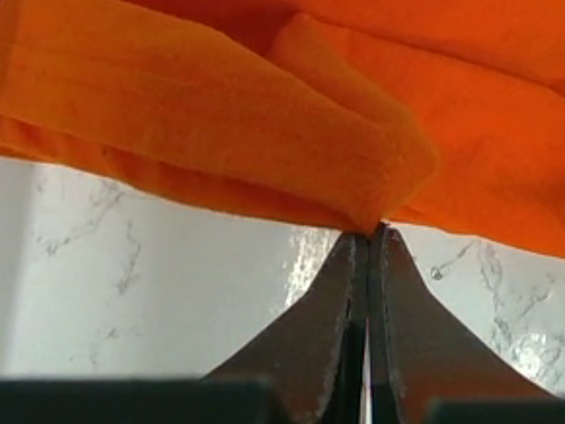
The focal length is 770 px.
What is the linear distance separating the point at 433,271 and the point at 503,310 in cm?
4.4

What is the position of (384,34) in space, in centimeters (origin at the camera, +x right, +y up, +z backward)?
(4.4, 7.7, -32.4)

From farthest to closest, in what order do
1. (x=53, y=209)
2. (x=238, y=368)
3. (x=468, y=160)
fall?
(x=468, y=160)
(x=53, y=209)
(x=238, y=368)

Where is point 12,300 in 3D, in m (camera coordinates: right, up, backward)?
(-0.102, -0.033, -0.310)

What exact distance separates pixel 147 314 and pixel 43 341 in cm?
4.0

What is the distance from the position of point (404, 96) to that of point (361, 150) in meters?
0.12

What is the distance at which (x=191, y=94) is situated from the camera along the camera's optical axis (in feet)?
0.83

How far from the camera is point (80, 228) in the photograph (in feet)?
1.03

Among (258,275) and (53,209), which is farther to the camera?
(258,275)

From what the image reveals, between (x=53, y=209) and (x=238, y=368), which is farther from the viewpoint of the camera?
(x=53, y=209)

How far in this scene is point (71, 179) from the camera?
31.1cm

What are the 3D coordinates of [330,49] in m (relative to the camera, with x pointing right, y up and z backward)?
(0.019, 0.066, -0.304)

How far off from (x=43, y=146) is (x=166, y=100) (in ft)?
0.20

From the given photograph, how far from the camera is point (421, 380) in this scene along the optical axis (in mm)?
77

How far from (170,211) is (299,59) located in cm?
8.3

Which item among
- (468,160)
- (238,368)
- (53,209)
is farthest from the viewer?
(468,160)

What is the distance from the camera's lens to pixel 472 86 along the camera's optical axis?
331 mm

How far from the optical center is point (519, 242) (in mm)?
340

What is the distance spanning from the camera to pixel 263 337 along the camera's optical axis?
95 mm

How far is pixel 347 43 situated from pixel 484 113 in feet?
0.23

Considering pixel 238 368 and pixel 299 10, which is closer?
pixel 238 368

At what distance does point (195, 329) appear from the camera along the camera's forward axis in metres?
0.33

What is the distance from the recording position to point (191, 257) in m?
0.33
